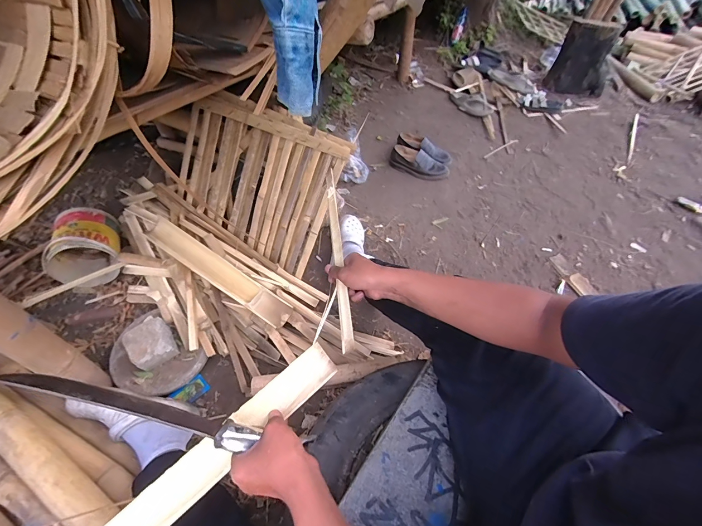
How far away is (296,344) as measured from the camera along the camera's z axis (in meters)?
0.904

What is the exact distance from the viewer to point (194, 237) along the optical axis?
95.8 centimetres

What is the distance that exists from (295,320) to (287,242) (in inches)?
9.46

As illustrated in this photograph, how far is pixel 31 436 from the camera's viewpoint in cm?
60.1

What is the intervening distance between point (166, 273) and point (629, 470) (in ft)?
3.429

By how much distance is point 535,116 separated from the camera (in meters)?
1.754

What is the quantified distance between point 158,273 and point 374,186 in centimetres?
90.0

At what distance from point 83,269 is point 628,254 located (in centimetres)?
194.2

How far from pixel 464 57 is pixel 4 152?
7.387 ft

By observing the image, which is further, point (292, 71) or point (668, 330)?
point (292, 71)

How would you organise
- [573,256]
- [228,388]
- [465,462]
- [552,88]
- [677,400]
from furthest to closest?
[552,88] > [573,256] > [228,388] > [465,462] > [677,400]

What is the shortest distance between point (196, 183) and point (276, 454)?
2.952 ft

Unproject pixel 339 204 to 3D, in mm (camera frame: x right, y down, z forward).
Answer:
(-47, -230, 1235)

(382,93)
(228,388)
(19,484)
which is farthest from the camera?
(382,93)

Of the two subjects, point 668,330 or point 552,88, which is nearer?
point 668,330

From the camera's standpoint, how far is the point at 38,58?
14.92 inches

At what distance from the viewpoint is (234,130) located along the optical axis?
3.046ft

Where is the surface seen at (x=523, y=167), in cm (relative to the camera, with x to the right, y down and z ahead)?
(82.5, -45.9, 151.8)

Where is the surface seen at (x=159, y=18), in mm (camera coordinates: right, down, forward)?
(-218, -278, 359)

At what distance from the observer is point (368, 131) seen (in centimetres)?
157.6

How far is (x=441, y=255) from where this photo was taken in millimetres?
1157

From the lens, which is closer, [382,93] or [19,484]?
[19,484]

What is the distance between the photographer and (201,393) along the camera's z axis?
2.761 ft
